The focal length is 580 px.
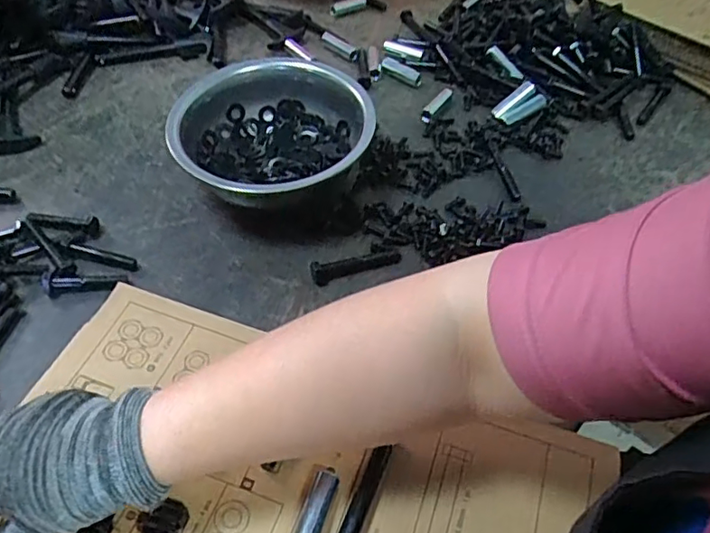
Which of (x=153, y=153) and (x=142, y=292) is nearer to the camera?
(x=142, y=292)

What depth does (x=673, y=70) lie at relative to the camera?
65.3 centimetres

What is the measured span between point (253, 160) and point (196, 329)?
0.197 meters

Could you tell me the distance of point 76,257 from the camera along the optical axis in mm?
465

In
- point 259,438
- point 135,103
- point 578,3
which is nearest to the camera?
point 259,438

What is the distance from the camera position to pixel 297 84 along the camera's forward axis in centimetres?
56.4

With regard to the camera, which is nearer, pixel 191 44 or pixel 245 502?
pixel 245 502

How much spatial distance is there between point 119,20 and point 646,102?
613 mm

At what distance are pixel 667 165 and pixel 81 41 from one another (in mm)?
656

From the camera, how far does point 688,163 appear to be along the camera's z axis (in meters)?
0.603

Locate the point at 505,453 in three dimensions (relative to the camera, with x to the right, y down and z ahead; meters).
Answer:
(0.097, 0.120, 0.372)

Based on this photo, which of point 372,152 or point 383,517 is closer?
point 383,517

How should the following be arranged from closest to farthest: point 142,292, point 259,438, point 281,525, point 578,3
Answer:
point 259,438 < point 281,525 < point 142,292 < point 578,3

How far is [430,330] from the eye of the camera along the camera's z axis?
0.899 feet

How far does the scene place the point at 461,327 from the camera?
0.890ft

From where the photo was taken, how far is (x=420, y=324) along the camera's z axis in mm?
275

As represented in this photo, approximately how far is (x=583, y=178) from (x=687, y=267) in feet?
1.239

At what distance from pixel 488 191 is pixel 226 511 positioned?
357 mm

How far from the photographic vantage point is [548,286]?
10.14 inches

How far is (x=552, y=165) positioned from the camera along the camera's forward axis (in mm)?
583

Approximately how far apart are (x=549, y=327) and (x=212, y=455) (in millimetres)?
174

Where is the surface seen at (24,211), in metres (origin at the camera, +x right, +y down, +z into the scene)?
(-0.291, -0.048, 0.507)

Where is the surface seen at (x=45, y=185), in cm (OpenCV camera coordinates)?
(-28.6, -7.5, 53.1)
